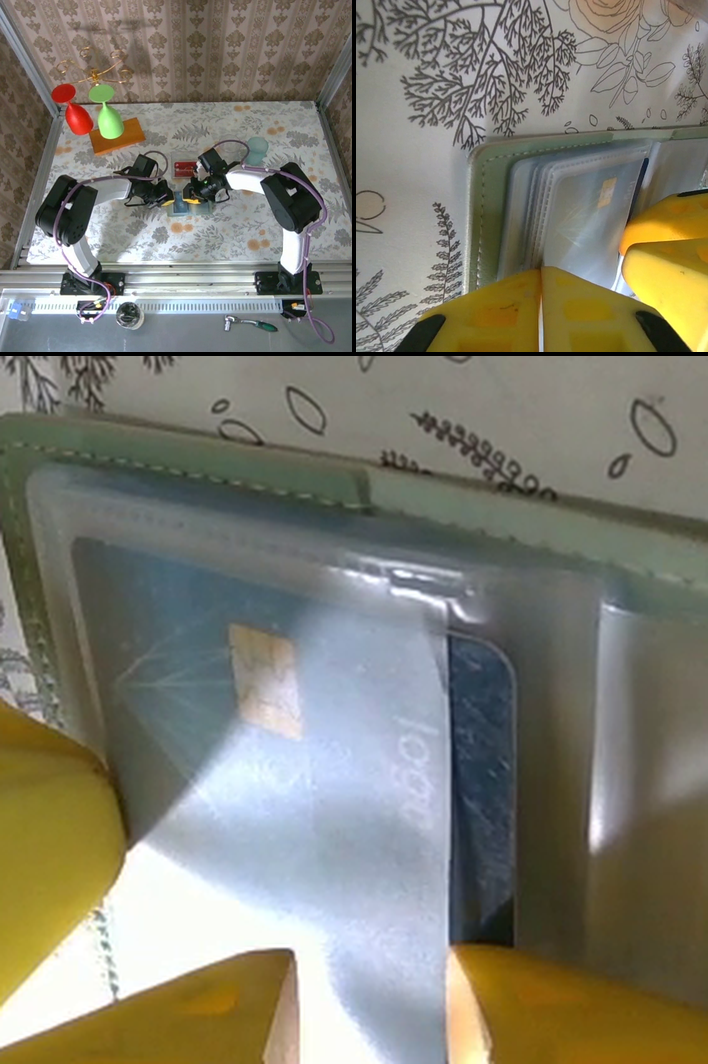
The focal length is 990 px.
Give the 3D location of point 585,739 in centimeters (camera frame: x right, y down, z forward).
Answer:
(1.9, 0.2, 7.9)

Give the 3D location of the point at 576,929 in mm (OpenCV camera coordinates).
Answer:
(20, 19, 89)

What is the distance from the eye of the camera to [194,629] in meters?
0.106

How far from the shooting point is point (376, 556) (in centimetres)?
8.4

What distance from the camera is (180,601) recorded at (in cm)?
10.5

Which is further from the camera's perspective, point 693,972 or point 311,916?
point 311,916

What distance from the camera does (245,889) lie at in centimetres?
12.2

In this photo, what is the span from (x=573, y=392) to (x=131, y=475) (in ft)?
0.182

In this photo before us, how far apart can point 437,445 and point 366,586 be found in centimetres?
1.4

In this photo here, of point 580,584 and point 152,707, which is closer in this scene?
point 580,584

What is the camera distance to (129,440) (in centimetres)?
10.9

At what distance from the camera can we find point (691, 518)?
6.9 cm

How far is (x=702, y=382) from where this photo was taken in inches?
2.54

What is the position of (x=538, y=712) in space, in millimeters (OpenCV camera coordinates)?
(15, 0, 81)

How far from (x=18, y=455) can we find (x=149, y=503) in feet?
0.108

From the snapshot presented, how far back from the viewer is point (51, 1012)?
196mm

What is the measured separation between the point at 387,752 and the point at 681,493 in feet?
0.122

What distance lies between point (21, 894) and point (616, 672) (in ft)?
0.234

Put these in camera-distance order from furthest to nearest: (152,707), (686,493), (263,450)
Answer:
(152,707) > (263,450) > (686,493)

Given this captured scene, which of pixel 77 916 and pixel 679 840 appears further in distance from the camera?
pixel 77 916

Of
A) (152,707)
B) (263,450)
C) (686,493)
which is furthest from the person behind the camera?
(152,707)

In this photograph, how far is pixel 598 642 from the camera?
75mm
